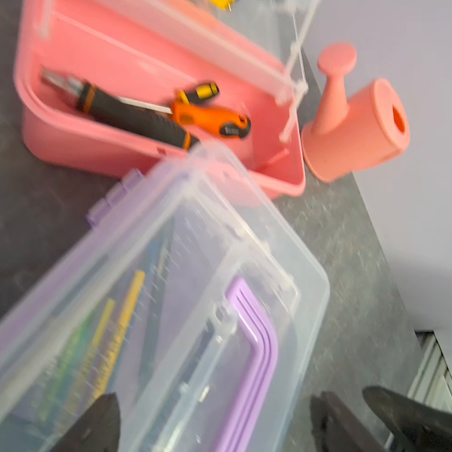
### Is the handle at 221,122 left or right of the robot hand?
Right

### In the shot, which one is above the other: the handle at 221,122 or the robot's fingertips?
The handle at 221,122

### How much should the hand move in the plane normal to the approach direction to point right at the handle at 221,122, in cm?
Right 1.3 centimeters; up 4.9 centimeters

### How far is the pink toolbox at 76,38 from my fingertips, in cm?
About 31.8 centimeters

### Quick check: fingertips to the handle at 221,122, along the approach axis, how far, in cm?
About 29.1 centimeters

